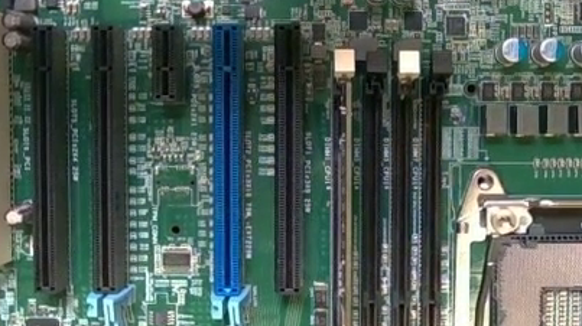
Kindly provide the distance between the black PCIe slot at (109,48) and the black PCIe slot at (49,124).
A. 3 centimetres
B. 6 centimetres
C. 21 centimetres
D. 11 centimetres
A
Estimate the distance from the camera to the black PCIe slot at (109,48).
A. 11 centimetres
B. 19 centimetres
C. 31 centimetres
B
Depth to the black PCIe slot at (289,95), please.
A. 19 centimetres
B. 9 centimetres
A
